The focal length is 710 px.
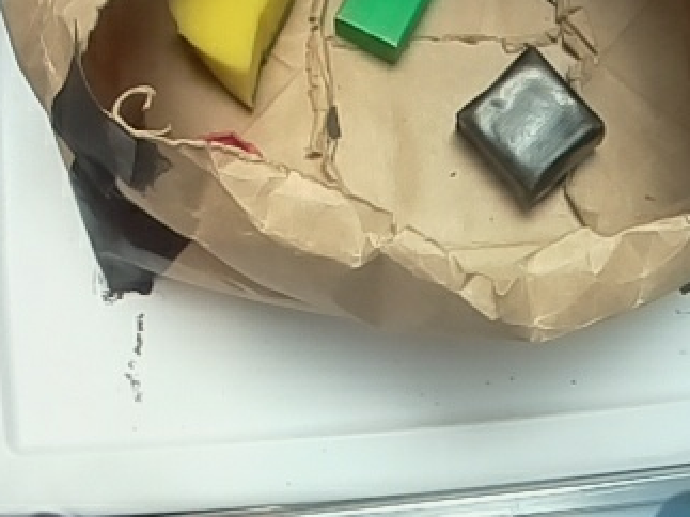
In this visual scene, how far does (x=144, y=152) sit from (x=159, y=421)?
13.7cm

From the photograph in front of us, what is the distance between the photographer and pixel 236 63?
10.99 inches

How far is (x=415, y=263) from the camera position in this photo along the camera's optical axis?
0.585 ft

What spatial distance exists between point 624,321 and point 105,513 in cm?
22.5

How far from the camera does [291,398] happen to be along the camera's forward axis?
0.283m

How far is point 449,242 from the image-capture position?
0.971 ft

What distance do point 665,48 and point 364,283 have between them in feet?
0.657

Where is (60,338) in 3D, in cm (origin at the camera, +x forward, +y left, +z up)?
(29.1, 11.8, -3.3)

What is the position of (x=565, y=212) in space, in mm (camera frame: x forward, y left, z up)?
(295, -92, 19)

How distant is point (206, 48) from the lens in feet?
0.917

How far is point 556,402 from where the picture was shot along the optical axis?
0.913 ft

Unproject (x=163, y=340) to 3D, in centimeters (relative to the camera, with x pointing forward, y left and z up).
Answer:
(28.9, 7.5, -3.4)

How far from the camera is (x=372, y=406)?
0.921 feet

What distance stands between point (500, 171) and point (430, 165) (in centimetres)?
3.1

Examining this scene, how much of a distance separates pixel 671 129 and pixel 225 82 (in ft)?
0.619

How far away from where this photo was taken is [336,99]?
1.006 feet

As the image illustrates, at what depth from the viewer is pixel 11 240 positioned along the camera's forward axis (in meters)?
0.299

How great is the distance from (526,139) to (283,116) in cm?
10.2
